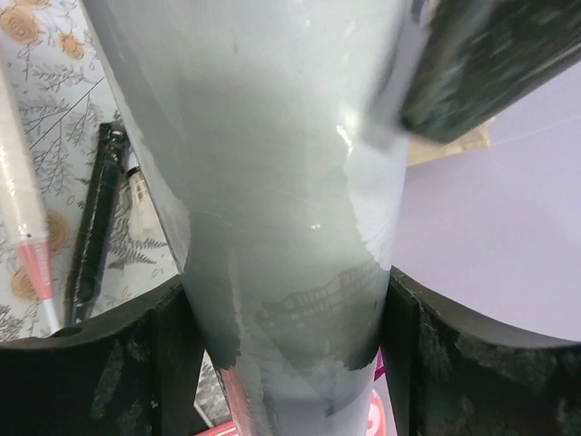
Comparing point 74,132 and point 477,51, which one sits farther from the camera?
point 74,132

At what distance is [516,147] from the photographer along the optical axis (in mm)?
618

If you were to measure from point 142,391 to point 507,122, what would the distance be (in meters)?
0.732

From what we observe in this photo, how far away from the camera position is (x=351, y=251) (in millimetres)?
78

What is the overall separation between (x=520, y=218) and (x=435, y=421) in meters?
0.621

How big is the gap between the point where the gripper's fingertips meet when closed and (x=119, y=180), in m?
0.245

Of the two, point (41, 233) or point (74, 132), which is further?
point (74, 132)

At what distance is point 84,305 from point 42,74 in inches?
8.01

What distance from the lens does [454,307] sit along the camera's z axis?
3.57 inches

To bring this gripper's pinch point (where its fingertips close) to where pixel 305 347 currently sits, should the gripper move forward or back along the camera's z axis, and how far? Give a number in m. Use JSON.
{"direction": "back", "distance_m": 0.058}

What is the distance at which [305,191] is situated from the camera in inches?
2.59

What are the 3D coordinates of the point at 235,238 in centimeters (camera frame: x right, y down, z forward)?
(-1.2, 0.3, 7.2)

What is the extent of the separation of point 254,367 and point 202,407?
35.3cm

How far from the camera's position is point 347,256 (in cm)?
7.8

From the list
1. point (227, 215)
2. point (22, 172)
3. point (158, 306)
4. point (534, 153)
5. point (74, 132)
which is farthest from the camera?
point (534, 153)

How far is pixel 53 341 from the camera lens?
67mm

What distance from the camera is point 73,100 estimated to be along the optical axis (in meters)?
0.324

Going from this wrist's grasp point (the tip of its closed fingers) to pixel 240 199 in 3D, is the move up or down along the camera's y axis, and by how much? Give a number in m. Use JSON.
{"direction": "up", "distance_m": 0.024}

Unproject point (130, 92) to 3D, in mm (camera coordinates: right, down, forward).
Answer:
(-29, -23, 62)

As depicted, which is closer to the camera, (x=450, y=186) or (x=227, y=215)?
(x=227, y=215)

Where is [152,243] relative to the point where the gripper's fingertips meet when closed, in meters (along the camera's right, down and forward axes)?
(-0.146, 0.004, 0.220)

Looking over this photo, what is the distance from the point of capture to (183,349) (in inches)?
4.13

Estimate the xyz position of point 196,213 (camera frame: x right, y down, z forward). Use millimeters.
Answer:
(-20, -2, 71)

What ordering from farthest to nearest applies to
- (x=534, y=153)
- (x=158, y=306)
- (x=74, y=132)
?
(x=534, y=153) > (x=74, y=132) > (x=158, y=306)

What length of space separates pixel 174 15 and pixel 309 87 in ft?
0.073

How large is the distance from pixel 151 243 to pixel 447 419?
13.61 inches

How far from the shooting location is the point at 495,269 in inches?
23.64
